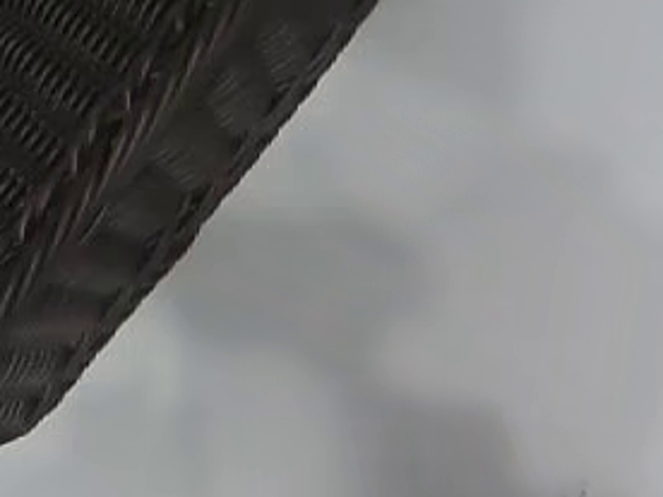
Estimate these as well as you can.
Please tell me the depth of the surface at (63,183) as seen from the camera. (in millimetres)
Estimated at 289 mm.
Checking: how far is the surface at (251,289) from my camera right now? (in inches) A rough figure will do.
Roughly 15 in.
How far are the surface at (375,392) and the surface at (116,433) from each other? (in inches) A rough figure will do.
Straight line: 3 in.
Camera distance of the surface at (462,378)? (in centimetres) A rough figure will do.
Depth: 35 cm.
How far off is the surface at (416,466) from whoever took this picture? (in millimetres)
Roughly 349 mm.
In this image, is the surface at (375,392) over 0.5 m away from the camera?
no
